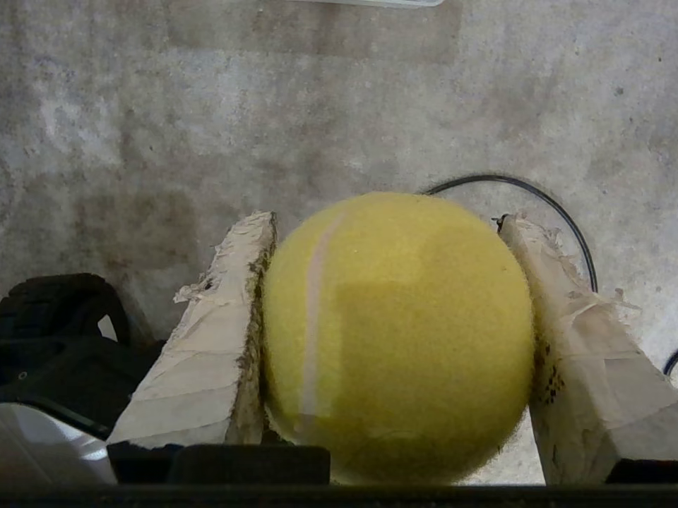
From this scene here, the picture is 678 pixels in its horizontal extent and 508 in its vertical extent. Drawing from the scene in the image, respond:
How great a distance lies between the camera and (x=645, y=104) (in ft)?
1.378

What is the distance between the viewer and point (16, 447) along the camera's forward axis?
286 mm

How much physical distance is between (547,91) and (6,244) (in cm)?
59.5

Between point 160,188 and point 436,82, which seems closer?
point 436,82

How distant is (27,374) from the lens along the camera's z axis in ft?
0.995

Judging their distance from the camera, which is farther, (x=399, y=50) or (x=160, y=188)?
(x=160, y=188)

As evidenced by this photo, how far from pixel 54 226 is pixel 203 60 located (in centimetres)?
24.9

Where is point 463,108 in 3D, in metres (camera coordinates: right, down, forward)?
(0.119, -0.139, 0.433)

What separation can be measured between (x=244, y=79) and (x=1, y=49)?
0.237m

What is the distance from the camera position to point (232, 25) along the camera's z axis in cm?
42.6

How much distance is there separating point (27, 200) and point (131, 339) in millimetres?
190

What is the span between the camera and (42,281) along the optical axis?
1.491ft

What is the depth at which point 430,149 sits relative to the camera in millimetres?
448

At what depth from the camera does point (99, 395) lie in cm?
30.7

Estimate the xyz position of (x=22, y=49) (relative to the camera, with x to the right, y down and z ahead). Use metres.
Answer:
(-0.306, -0.198, 0.445)

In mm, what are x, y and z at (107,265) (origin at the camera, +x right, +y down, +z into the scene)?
(-260, 13, 516)

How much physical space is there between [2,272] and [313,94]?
411mm

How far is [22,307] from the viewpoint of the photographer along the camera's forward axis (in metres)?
0.421

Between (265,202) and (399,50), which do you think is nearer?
(399,50)

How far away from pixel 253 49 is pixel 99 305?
0.988ft

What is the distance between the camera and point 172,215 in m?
0.491
